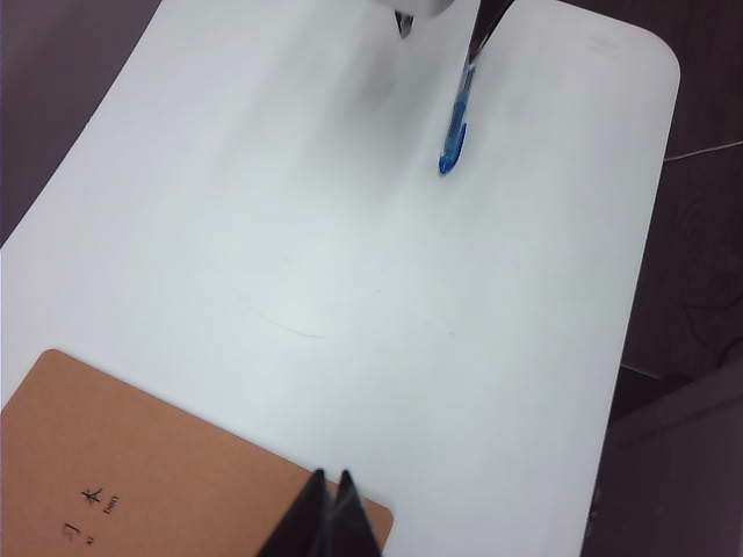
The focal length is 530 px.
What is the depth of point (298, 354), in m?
0.361
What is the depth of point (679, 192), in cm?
129.2
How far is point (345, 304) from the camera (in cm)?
37.5
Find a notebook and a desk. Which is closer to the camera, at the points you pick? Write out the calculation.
Notebook: pixel (138, 465), depth: about 33.0 cm
Desk: pixel (347, 267), depth: about 38.6 cm
Compare the depths: 33.0 < 38.6
Closer: notebook
